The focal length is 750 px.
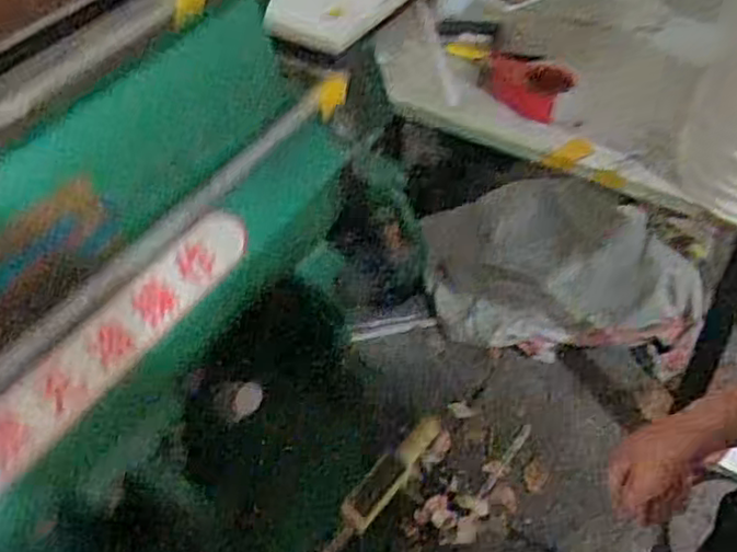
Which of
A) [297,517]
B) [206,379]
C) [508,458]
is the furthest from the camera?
[508,458]

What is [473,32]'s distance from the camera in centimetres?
142.8

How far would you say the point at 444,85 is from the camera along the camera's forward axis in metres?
1.320

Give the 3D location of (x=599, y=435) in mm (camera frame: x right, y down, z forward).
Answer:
(514, 354, 1695)

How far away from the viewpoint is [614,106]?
4.544 feet

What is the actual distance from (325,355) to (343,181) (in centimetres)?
40.4

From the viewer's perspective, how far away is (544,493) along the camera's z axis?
1.622 meters

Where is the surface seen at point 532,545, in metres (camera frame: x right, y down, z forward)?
(0.332, 0.546, 1.543)

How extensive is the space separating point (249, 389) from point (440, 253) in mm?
739

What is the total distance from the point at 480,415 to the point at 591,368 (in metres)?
0.287

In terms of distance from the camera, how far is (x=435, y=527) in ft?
5.073

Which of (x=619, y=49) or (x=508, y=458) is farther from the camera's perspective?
(x=508, y=458)

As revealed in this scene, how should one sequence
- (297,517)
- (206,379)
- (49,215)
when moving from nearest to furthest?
1. (49,215)
2. (206,379)
3. (297,517)

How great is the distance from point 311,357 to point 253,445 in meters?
0.195

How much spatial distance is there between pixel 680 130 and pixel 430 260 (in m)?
0.875

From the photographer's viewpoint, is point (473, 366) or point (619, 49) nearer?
point (619, 49)

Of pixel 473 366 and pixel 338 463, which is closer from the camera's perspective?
pixel 338 463

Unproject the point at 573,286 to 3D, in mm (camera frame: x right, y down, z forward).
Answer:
(504, 25, 1869)

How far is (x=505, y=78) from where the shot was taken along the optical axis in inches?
53.25

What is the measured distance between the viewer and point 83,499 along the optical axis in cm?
117.8

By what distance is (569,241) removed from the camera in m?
1.894

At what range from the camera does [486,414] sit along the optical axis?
1.718m

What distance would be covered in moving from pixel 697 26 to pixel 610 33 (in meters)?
0.186
